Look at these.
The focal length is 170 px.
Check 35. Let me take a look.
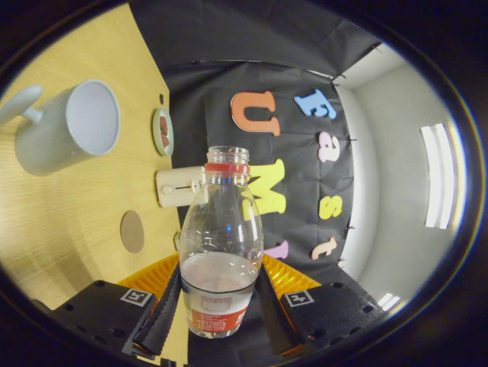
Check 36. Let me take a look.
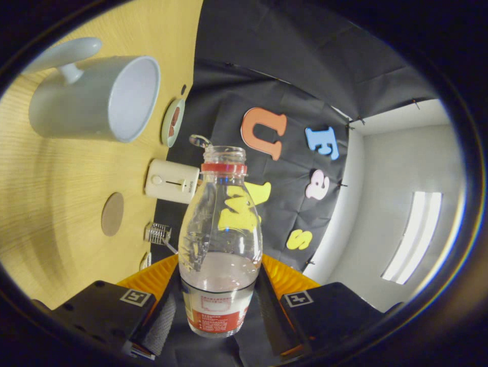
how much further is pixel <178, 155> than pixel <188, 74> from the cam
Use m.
0.215
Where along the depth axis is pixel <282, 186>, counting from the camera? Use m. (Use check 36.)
1.068
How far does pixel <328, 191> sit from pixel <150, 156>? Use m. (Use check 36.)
1.319
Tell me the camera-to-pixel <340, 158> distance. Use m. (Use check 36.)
1.276
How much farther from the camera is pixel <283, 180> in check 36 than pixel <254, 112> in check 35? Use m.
0.177
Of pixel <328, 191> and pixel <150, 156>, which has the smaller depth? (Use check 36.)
pixel <150, 156>
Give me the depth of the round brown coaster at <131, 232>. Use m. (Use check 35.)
0.283
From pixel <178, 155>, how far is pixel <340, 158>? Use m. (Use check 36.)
1.283
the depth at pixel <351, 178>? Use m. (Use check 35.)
1.232
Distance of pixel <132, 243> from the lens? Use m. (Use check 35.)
0.272
